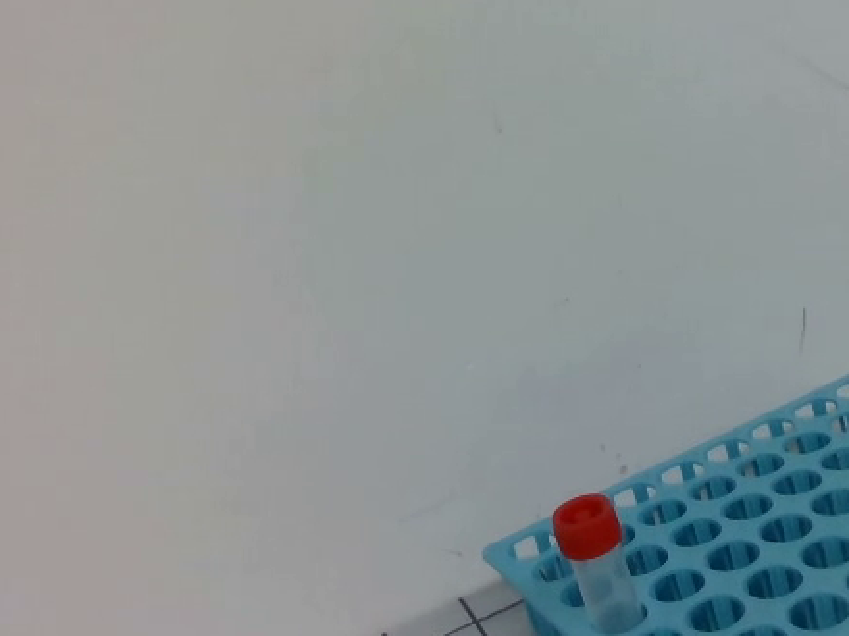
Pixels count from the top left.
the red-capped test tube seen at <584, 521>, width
0.9 inches.
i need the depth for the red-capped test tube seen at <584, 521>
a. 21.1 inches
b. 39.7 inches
a. 21.1 inches
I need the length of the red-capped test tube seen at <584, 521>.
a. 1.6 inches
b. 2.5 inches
b. 2.5 inches
